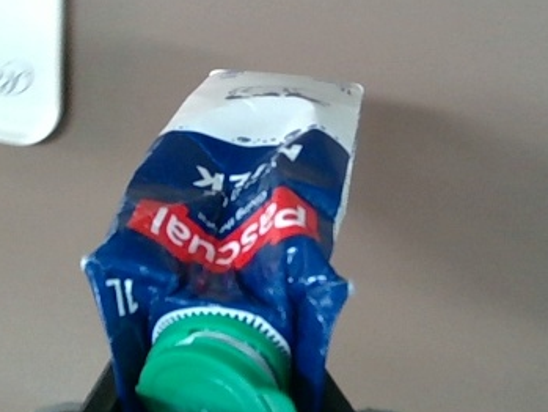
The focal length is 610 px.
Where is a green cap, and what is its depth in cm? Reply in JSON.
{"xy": [214, 381], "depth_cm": 11.6}
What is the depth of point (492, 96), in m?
0.409
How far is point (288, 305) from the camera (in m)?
0.124
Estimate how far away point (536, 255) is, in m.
0.437
